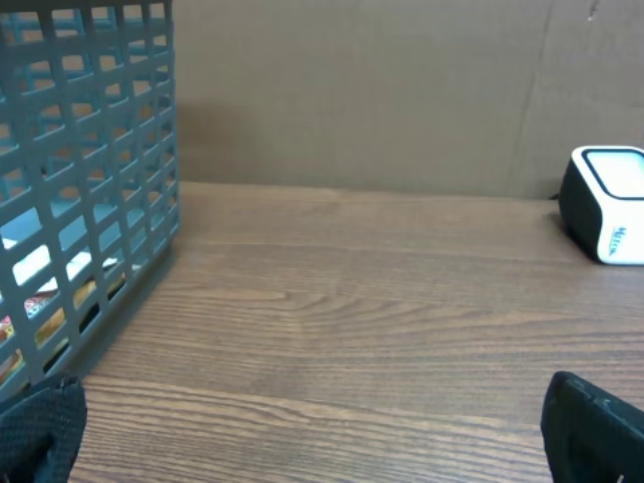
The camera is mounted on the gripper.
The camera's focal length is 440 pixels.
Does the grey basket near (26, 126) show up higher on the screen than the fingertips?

yes

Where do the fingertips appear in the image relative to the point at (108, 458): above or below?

above

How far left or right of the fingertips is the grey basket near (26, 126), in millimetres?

left: 129 mm

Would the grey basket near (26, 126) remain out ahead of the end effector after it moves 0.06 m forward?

yes

